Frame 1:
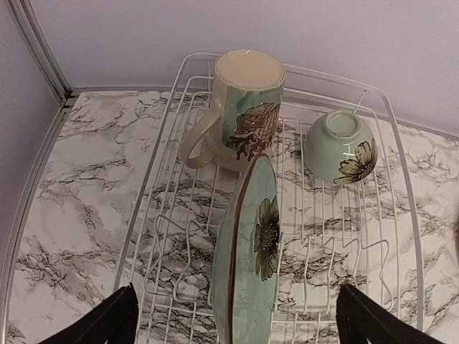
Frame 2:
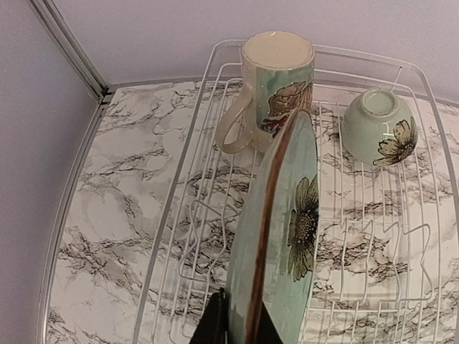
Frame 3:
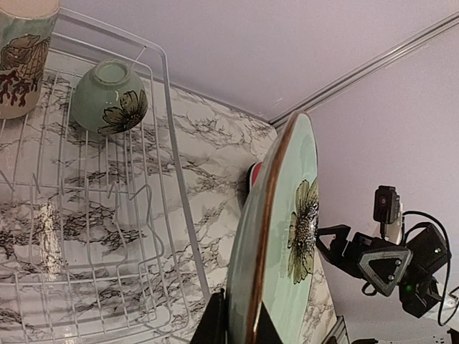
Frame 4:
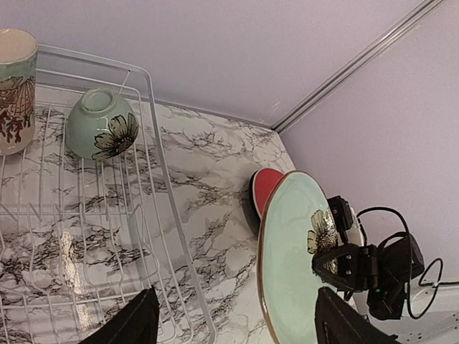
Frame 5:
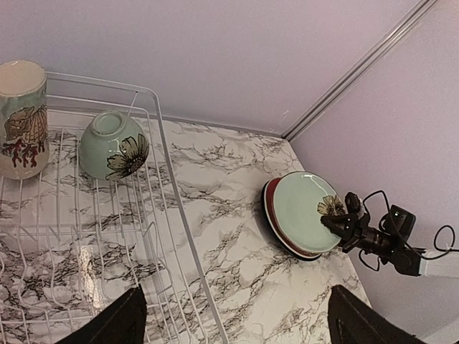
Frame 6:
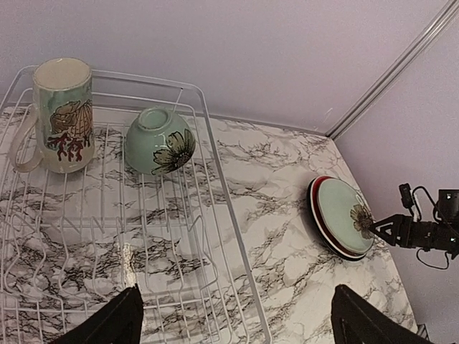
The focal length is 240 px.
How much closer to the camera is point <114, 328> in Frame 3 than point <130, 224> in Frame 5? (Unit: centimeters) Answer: 11.9 cm
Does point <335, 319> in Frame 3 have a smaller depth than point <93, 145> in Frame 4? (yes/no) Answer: no
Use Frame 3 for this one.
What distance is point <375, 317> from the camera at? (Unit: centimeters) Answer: around 59.7 cm
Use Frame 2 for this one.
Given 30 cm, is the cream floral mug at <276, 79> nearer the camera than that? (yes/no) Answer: yes
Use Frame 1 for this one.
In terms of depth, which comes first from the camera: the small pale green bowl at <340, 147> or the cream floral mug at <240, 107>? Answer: the cream floral mug
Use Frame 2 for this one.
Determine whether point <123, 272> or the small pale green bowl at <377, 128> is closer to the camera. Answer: the small pale green bowl at <377, 128>
